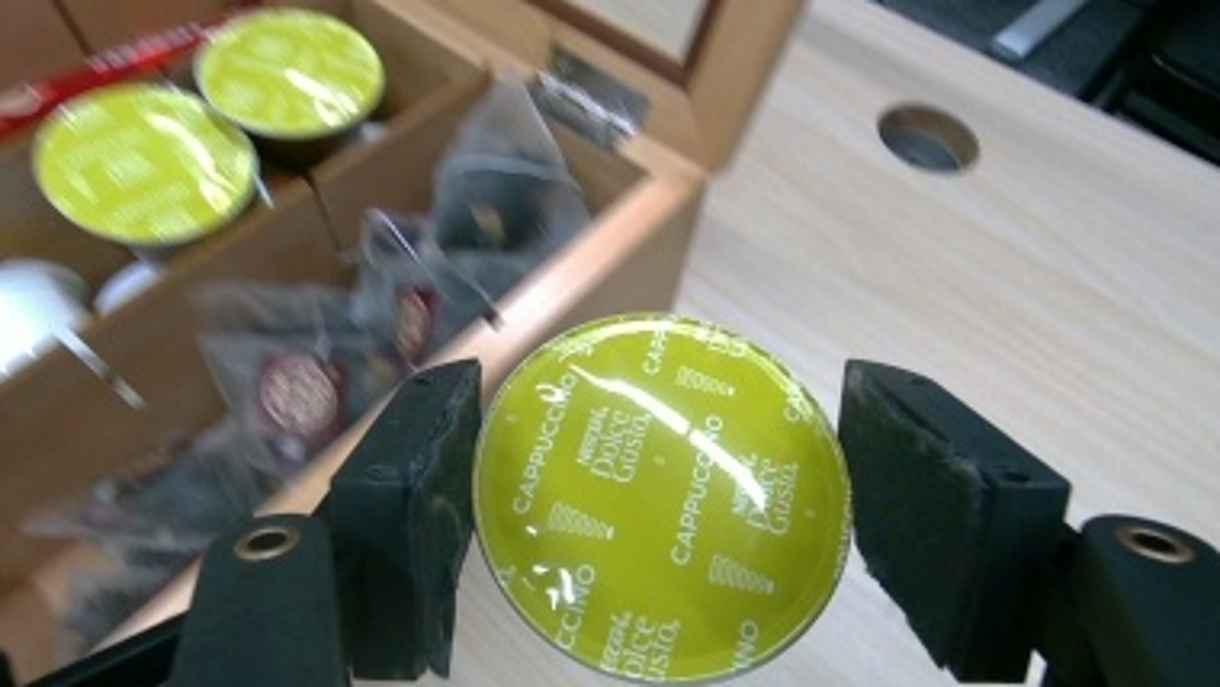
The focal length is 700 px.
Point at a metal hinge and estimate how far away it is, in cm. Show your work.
Pixel: (579, 94)
Edges: (574, 127), (605, 74)
Apparent size = √((605 - 574)² + (127 - 74)²) = 61 px
True size ≈ 1.9 cm
Distance = focal length · true size / apparent size = 700 · 1.9 / 61 = 21.8 cm
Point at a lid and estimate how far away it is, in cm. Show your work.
Pixel: (662, 492)
Edges: (476, 499), (849, 499)
Apparent size = 849 - 476 = 373 px
True size ≈ 4.5 cm
Distance = focal length · true size / apparent size = 700 · 4.5 / 373 = 8.4 cm
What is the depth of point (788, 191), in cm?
31.0
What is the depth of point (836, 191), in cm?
31.2
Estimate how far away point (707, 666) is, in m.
0.078
